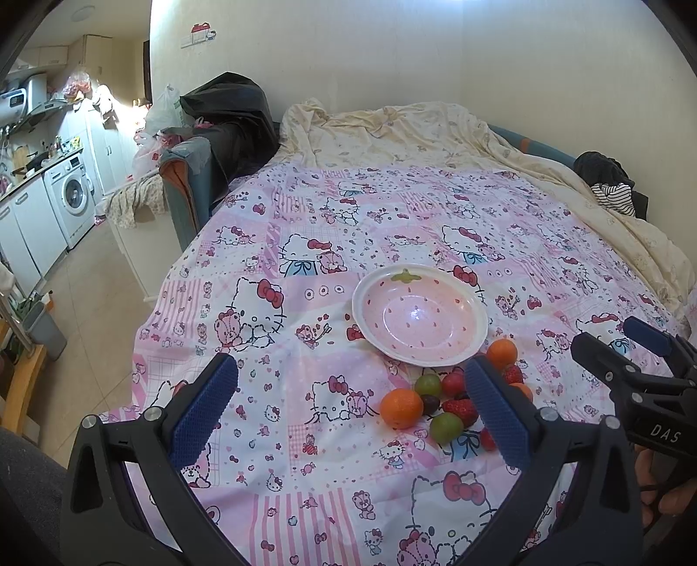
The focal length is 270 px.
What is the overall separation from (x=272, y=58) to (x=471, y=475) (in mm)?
1843

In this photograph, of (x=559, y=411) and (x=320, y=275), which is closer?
(x=559, y=411)

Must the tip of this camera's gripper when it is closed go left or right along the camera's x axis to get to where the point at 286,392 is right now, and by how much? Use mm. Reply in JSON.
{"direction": "left", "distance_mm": 69}

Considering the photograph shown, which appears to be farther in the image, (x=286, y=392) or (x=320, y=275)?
(x=320, y=275)

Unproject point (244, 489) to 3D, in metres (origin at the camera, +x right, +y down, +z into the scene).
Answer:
(-0.092, 0.182, 0.167)

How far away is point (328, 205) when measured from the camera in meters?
0.629

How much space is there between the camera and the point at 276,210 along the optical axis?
0.549 metres

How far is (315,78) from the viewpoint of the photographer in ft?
4.153

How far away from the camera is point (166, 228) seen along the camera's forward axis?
688mm

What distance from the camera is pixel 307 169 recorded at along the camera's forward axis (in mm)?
891

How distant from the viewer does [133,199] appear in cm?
57.3

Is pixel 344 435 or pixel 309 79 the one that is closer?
pixel 344 435

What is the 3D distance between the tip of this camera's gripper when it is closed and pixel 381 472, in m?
0.148

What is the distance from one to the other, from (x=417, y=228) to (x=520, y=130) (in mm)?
1218

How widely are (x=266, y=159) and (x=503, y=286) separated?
1.074 metres

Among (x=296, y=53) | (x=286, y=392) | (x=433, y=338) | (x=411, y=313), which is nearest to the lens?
(x=286, y=392)

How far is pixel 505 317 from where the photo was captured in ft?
1.256

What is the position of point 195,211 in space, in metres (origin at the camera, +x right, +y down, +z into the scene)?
(-0.332, -0.146, 0.493)

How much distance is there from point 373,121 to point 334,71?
436 millimetres

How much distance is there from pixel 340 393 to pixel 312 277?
195 mm

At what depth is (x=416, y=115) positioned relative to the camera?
4.381 feet

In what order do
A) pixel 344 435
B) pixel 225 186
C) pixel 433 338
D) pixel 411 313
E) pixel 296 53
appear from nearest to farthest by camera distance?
pixel 344 435 < pixel 433 338 < pixel 411 313 < pixel 225 186 < pixel 296 53

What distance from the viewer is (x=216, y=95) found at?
910 millimetres

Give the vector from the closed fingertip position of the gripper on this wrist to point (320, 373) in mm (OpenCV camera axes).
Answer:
(-33, 70, 155)

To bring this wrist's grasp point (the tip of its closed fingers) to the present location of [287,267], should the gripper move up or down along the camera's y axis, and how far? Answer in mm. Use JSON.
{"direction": "up", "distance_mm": 54}

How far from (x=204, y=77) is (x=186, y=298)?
1538 millimetres

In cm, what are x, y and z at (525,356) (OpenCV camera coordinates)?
(25.0, 11.1, 31.4)
